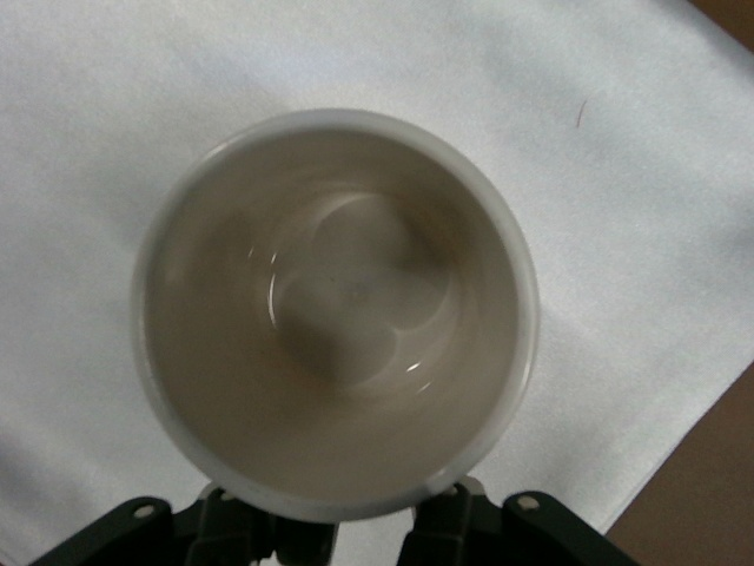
- required jaw opening for the white mug at 336,307: 9.4 cm
